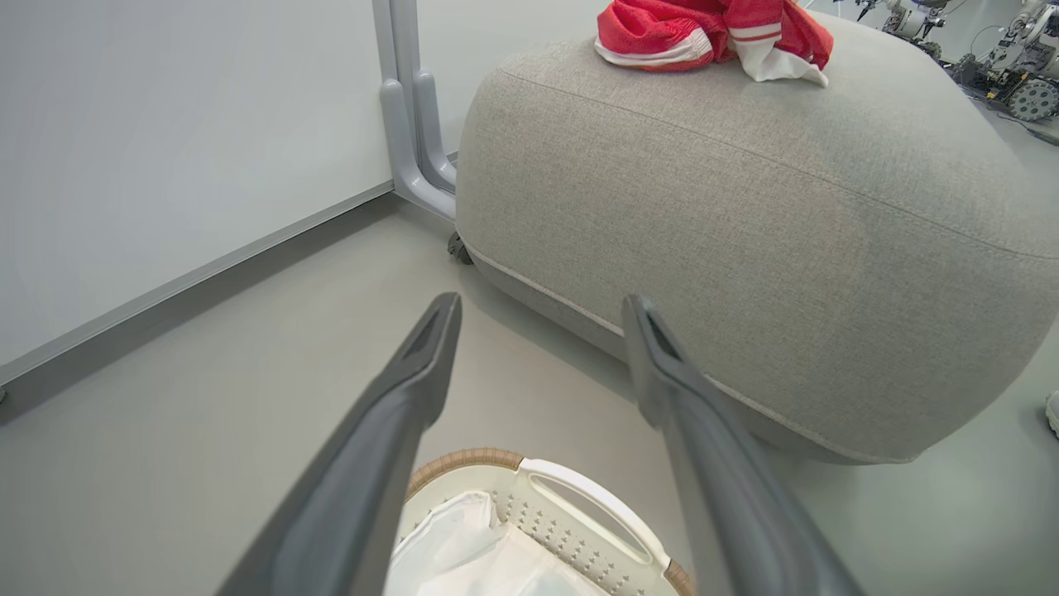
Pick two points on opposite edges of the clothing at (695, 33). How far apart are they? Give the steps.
Actual size ≈ 21.2 cm
Opposite edges: (598, 25), (832, 45)
Size in the image = √((832 − 598)² + (45 − 25)²) = 235 px
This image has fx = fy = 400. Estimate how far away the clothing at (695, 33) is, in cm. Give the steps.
Depth = focal length × actual size ÷ size in the image = 400 × 21.2 ÷ 235 = 36.1 cm
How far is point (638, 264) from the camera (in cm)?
37.7
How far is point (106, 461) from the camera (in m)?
0.38
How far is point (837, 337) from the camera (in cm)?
31.2
